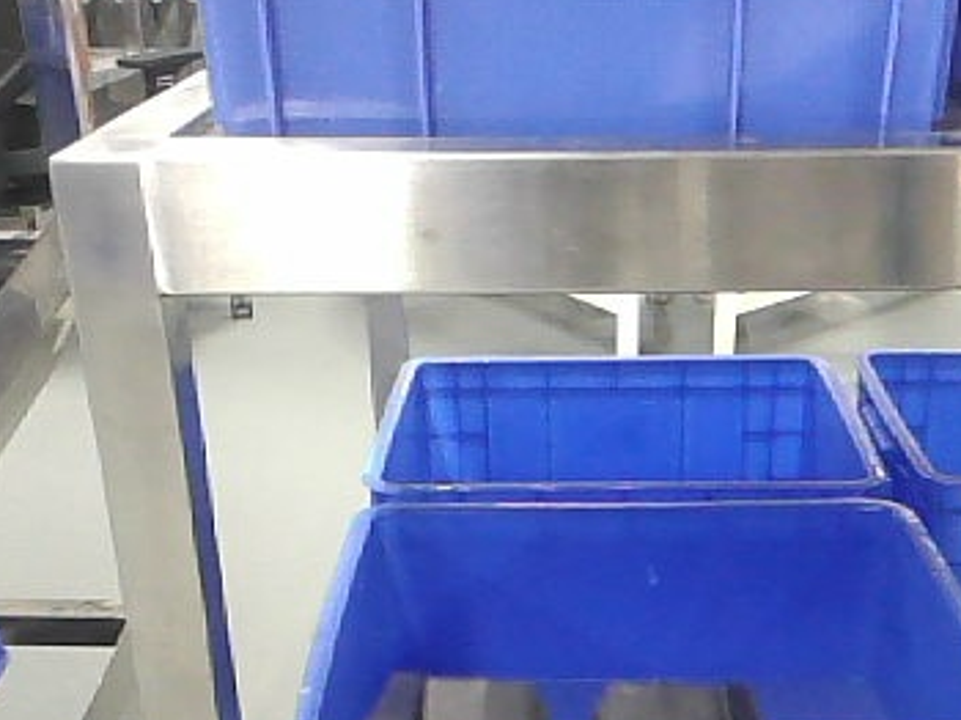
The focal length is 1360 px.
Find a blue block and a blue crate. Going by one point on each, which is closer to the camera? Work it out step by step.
Blue block: pixel (718, 12), depth: about 57.0 cm
Blue crate: pixel (822, 603), depth: about 104.6 cm
Compare the depths: 57.0 < 104.6
Answer: blue block
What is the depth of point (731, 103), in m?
0.581
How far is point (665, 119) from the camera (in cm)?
58.7
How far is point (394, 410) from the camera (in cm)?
120.4
